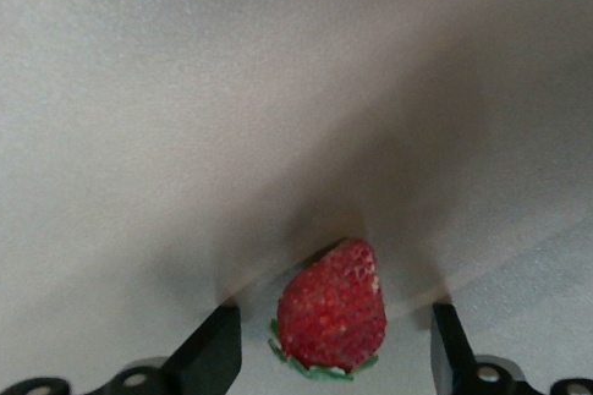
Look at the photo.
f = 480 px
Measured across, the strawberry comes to 2.9 centimetres.
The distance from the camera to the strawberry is 11.9 centimetres.
